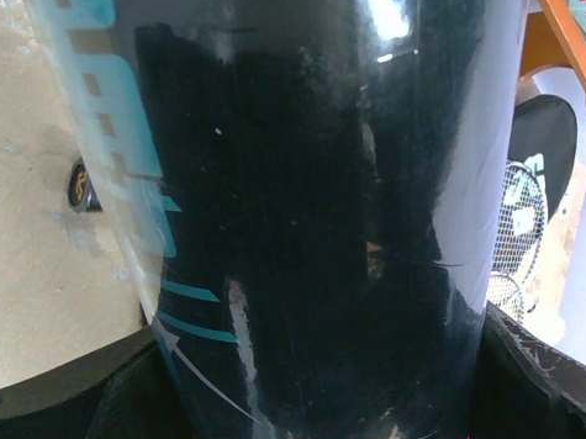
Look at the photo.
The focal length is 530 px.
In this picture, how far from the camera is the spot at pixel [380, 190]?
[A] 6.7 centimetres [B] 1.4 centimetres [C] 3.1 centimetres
A
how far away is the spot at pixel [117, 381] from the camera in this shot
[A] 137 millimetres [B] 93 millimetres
B
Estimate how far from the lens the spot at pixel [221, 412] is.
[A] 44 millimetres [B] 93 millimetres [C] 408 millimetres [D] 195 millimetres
B
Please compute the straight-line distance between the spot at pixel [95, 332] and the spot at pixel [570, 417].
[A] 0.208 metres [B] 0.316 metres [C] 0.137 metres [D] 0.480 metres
B
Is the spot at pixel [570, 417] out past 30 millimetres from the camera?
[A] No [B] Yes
B
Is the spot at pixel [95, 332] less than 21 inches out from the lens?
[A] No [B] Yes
B
